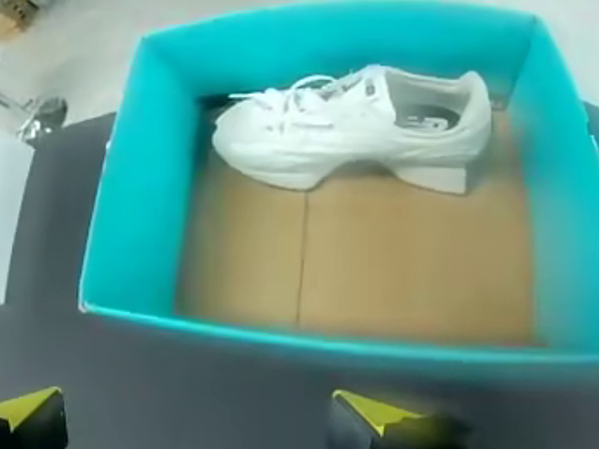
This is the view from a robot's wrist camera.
**Question:** Tell me how far into the scene the spot at (x=11, y=342) sits, measured from the camera.
**Answer:** Approx. 416 millimetres.

**Question:** The spot at (x=117, y=174) is how far from the camera?
**Answer:** Approx. 285 millimetres.

**Question:** Compare the depth of the spot at (x=400, y=151) and the spot at (x=247, y=269). Which is farther?
**Answer:** The spot at (x=247, y=269).

**Question:** Distance from camera to the spot at (x=106, y=78) minus distance to the spot at (x=257, y=14): what is it?
**Answer:** Approx. 1364 millimetres.

**Question:** How far away from the viewer does the spot at (x=455, y=226) sit?
**Answer:** Approx. 357 millimetres.

**Question:** What distance is there between the spot at (x=400, y=151) and the spot at (x=117, y=174)?
**Answer:** Approx. 249 millimetres.

